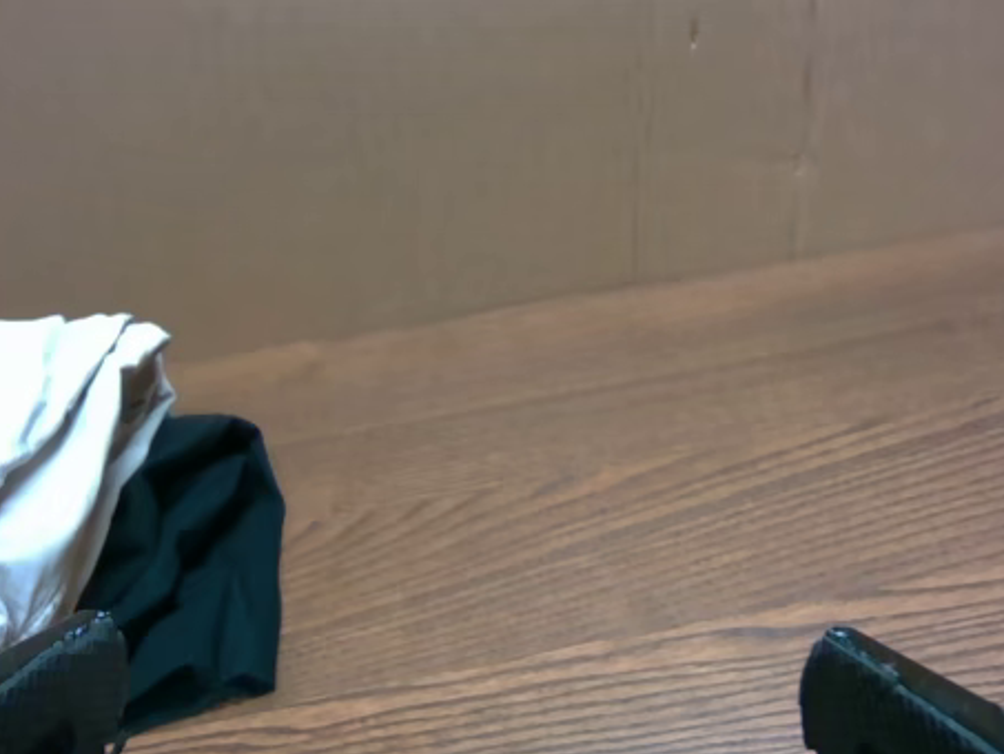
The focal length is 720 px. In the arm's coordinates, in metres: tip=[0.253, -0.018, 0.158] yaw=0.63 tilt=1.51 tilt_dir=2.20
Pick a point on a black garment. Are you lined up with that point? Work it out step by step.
Black garment: pixel (185, 584)
Spot straight below the gripper: below the image
Offset right in the image ≈ -0.148 m
Offset up in the image ≈ 0.182 m
Image right, in the arm's axes = (cos(yaw), sin(yaw)) = (cos(0.63), sin(0.63)) = (0.808, 0.589)
Image up, in the arm's axes = (-sin(yaw), cos(yaw)) = (-0.589, 0.808)
Move = offset right × image right + offset up × image up = -0.148 × (0.808, 0.589) + 0.182 × (-0.589, 0.808) = (-0.227, 0.060) m
New position = tip + move = (0.253, -0.018) + (-0.227, 0.060) = (0.026, 0.042) m
Distance to move = √((-0.227)² + 0.060²) = 0.235 m
Lined up (within 0.02 m)? 0.235 ≥ 0.02, so no
